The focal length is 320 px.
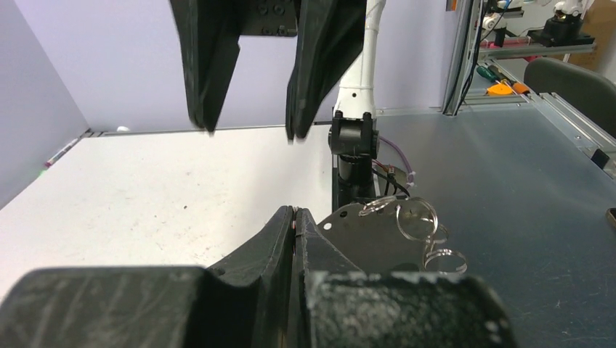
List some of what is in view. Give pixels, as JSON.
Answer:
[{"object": "keyring", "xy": [416, 220]}]

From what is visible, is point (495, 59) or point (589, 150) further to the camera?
point (495, 59)

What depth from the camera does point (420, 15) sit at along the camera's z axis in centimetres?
69.7

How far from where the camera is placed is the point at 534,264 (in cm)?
44.8

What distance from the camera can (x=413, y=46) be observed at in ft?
2.425

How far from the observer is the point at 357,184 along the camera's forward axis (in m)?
0.576

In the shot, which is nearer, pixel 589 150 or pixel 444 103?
pixel 589 150

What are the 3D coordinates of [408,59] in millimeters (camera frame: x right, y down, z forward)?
(248, -287, 759)

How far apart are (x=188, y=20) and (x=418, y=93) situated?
0.764 m

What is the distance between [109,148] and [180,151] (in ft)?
0.706

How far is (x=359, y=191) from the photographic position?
583 millimetres

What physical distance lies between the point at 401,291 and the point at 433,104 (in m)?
0.880

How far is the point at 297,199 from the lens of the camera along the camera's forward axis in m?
0.606

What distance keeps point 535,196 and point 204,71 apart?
612 millimetres

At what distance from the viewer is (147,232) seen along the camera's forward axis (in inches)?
22.48

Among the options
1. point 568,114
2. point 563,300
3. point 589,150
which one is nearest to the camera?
point 563,300

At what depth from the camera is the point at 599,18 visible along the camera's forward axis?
2095mm

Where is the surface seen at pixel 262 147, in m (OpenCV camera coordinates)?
(-0.105, -0.073, 0.761)
